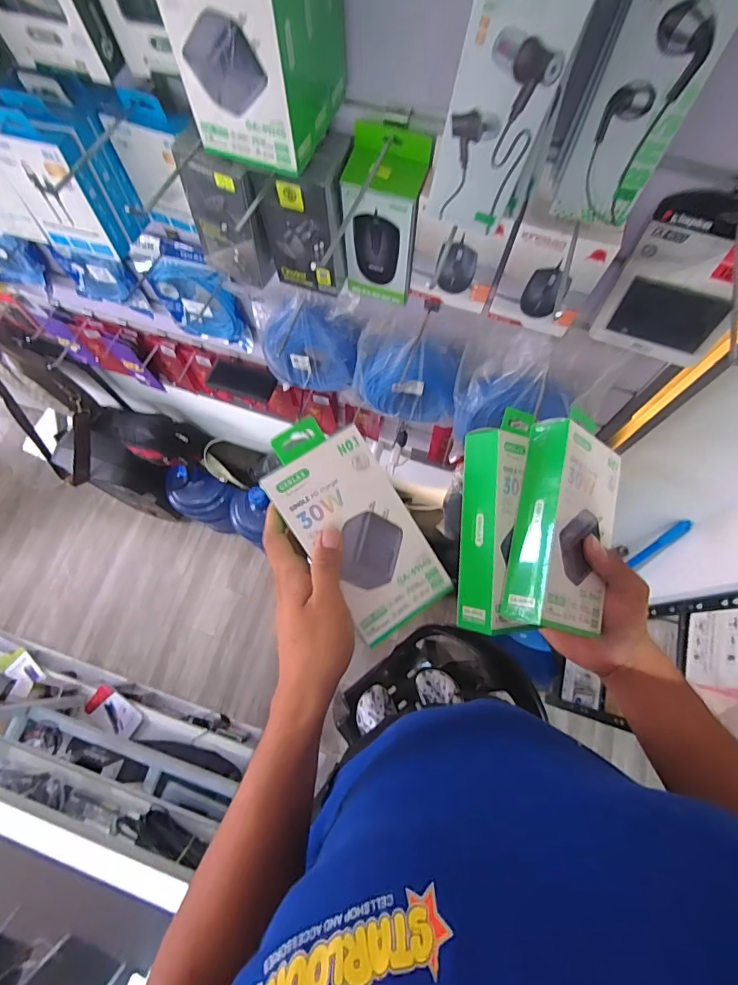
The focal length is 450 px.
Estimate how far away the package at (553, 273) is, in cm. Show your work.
Edge pixels: (585, 223), (544, 334)
Real size ≈ 12.6 cm
Size in the image = sqrt((585 - 544)^2 + (334 - 223)^2) = 118 px
Depth = focal length * real size / size in the image = 450 * 12.6 / 118 = 48.1 cm
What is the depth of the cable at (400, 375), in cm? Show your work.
Edge pixels: (353, 380), (455, 380)
Real size ≈ 16.5 cm
Size in the image = 455 - 353 = 102 px
Depth = focal length * real size / size in the image = 450 * 16.5 / 102 = 72.8 cm
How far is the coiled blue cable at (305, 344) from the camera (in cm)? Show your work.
Edge pixels: (261, 343), (358, 343)
Real size ≈ 15.7 cm
Size in the image = 358 - 261 = 97 px
Depth = focal length * real size / size in the image = 450 * 15.7 / 97 = 72.8 cm
